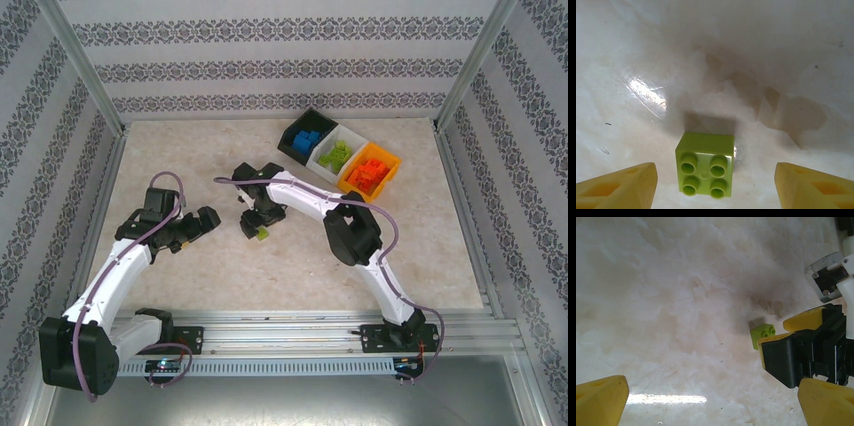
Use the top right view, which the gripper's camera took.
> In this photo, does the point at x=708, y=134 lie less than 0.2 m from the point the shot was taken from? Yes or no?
Yes
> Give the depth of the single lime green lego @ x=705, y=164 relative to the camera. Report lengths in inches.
Around 4 in
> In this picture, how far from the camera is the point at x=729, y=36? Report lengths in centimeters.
Around 8 cm
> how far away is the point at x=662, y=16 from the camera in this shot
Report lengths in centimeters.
Around 8 cm
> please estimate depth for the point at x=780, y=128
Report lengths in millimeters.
Around 100 mm
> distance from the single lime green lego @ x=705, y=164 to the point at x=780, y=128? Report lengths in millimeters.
Around 48 mm
